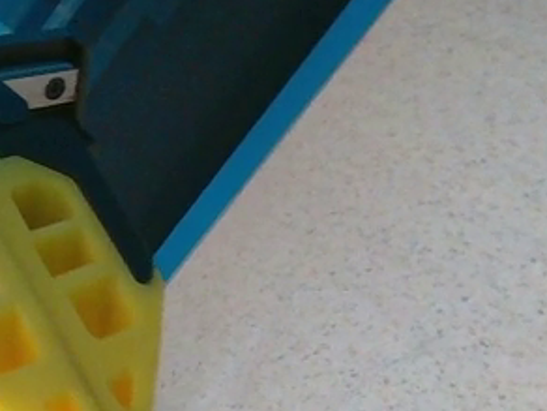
From the look of it, the spot at 377,194 is 62.3 centimetres from the camera.
In this photo, of the spot at 248,331 and the spot at 145,156, the one closer to the camera is the spot at 248,331.
The depth of the spot at 540,402 is 43.2 centimetres.
The camera is separated from the spot at 83,273 by 12.5 centimetres.
The spot at 14,222 has a depth from the camera of 12.4 centimetres.
The spot at 117,329 is at a depth of 12.7 centimetres.
The straight-line distance between the spot at 145,156 and the spot at 14,222 is 67.7 centimetres.
Taking depth into account, the spot at 83,273 and the spot at 377,194 are 51.1 centimetres apart.
